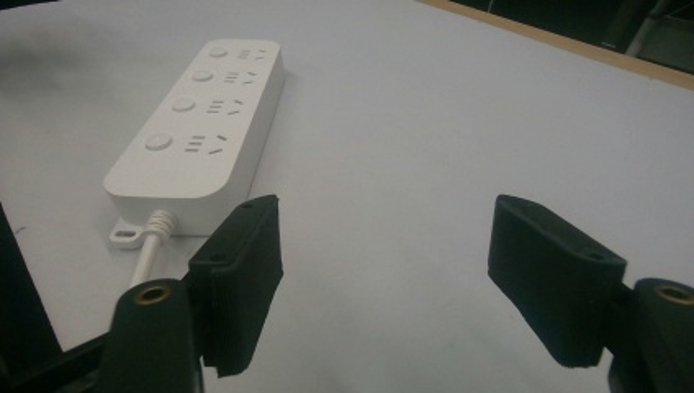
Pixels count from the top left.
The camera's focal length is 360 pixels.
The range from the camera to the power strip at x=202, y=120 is 9 in.
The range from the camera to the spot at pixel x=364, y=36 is 17 in.
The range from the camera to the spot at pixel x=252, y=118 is 9 in.
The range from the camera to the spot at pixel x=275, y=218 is 4 in.
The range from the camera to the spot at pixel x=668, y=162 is 11 in.
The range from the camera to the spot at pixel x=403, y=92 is 13 in.
